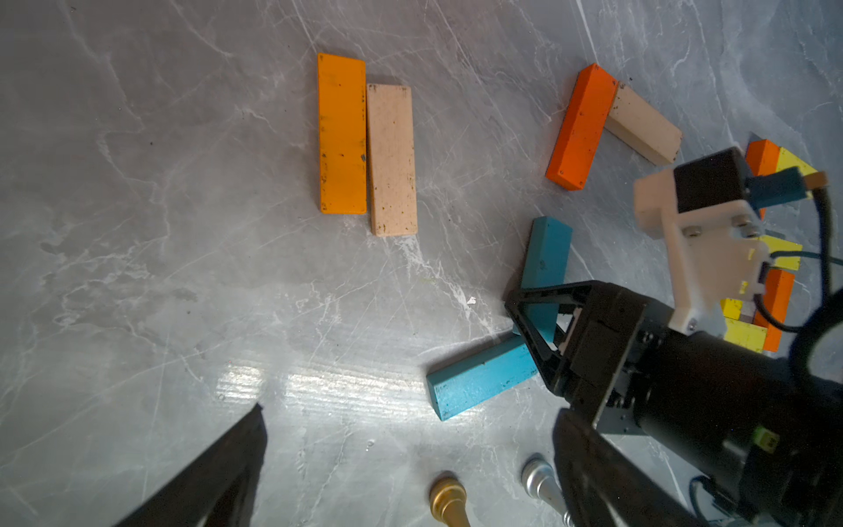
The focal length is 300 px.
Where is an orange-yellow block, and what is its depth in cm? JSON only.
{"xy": [340, 72], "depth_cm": 17.7}
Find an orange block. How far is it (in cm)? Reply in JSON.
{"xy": [595, 88], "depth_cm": 23.5}
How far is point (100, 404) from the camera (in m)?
0.17
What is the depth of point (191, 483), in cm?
6.4
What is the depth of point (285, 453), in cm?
20.0
